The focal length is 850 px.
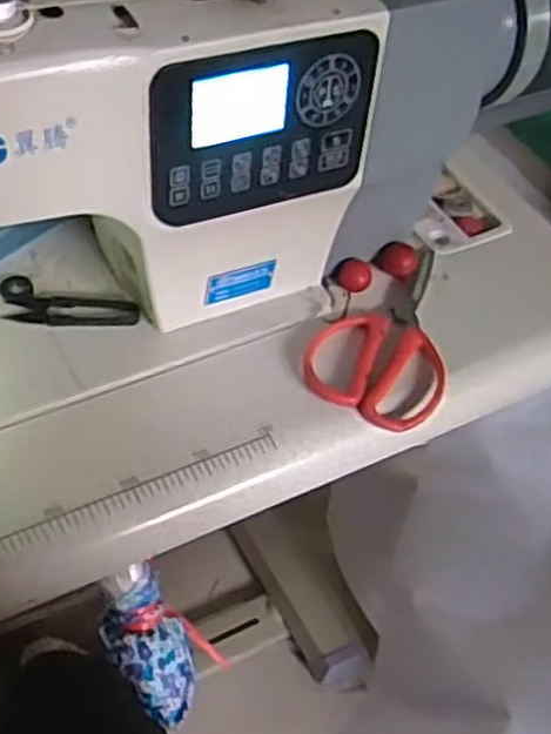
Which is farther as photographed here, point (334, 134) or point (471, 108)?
point (471, 108)

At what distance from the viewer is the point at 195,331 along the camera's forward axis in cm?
63.7

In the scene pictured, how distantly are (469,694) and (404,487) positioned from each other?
0.224 meters

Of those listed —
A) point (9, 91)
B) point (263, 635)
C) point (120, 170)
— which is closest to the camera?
point (9, 91)

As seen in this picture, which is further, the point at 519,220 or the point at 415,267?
the point at 519,220

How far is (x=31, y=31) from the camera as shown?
1.463 feet

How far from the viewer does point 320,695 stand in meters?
1.203

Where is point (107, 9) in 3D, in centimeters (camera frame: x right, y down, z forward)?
(-9.4, -19.7, 47.0)

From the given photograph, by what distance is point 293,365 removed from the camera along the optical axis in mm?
624

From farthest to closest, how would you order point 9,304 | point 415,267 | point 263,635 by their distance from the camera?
1. point 263,635
2. point 415,267
3. point 9,304

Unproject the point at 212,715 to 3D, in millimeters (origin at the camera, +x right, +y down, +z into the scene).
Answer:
(-89, 484, 1157)

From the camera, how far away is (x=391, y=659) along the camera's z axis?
881 mm

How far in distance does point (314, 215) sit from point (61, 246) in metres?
0.201

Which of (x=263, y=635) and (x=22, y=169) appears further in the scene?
(x=263, y=635)

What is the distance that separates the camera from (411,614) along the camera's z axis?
868 mm

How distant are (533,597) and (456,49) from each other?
1.666 ft

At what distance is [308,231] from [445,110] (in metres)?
0.127

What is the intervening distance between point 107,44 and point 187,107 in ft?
0.185

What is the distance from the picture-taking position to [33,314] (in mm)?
619

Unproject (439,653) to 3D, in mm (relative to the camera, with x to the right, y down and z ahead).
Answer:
(159, 281, 838)

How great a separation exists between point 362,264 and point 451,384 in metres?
0.121

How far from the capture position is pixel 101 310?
2.095 ft

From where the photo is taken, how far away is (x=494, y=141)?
6.844ft
